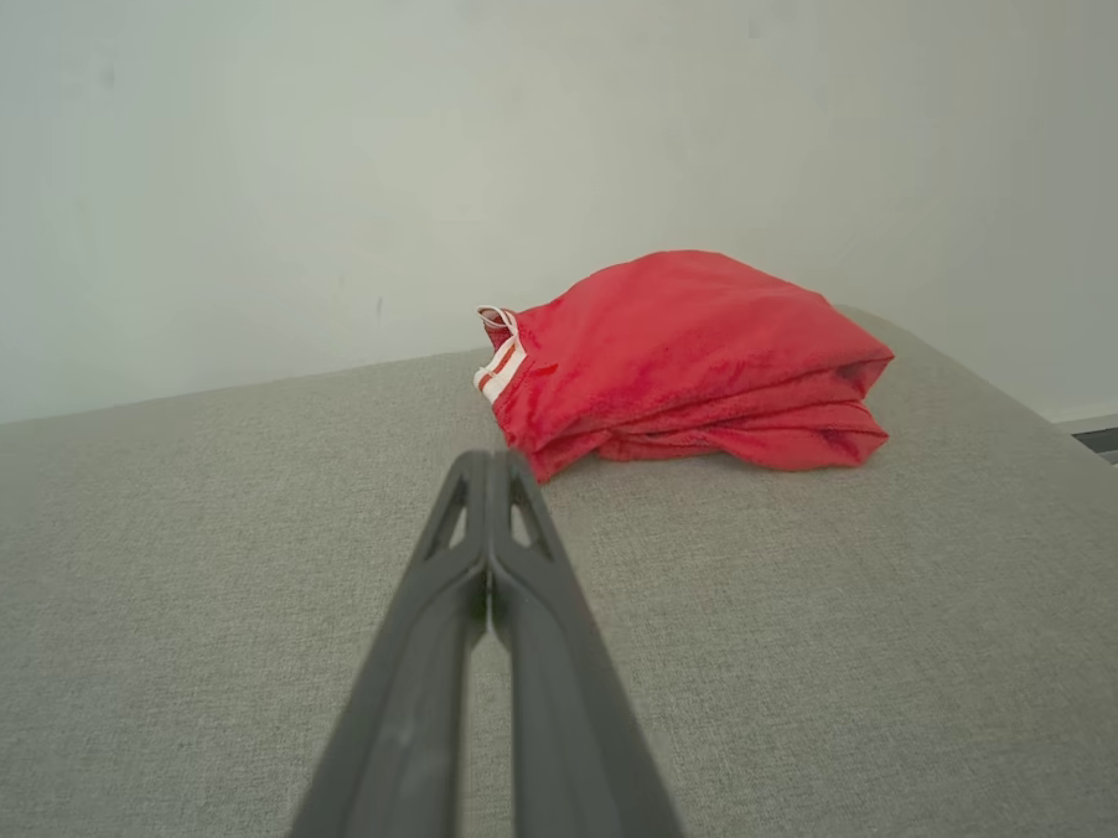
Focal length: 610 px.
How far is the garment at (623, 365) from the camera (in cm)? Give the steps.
Real size ≈ 21.0 cm
Edges: (478, 372), (893, 353)
Size in pixels = √((893 − 478)² + (372 − 353)²) = 415 px
Depth = focal length × real size / size in pixels = 610 × 21.0 / 415 = 30.9 cm
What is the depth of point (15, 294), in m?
0.606
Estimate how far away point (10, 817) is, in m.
0.207
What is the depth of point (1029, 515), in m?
0.280
